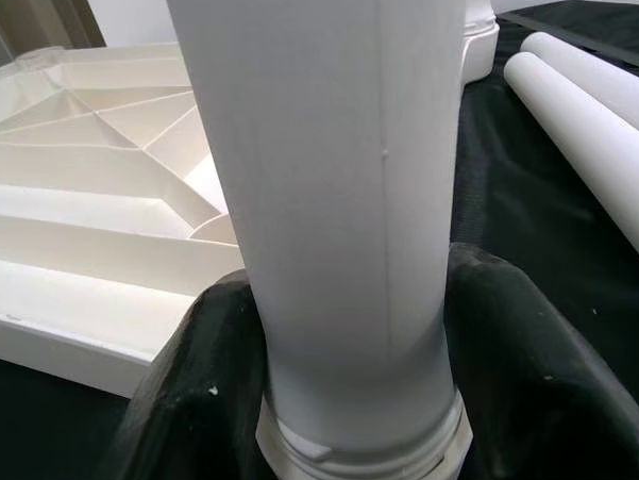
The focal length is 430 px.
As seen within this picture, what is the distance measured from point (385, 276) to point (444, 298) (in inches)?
0.74

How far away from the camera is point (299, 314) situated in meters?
0.07

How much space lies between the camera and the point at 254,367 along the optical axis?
0.07 m

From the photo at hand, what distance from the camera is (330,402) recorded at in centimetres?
7.6

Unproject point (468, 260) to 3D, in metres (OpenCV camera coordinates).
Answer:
(0.027, 0.004, 0.079)

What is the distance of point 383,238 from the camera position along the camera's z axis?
0.06 metres

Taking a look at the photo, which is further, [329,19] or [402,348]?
[402,348]

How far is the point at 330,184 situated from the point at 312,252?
1.0cm

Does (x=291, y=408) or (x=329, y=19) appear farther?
(x=291, y=408)

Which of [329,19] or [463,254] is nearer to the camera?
[329,19]

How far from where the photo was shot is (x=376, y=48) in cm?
5.2

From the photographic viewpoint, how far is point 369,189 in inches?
2.27

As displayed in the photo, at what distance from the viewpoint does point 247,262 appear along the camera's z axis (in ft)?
0.23

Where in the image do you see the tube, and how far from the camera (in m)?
[333, 181], 0.057 m

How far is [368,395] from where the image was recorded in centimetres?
7.4

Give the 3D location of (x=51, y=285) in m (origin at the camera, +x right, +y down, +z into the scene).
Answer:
(-0.115, 0.020, 0.182)

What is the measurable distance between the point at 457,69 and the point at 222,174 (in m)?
0.04

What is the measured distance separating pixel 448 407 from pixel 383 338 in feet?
0.09
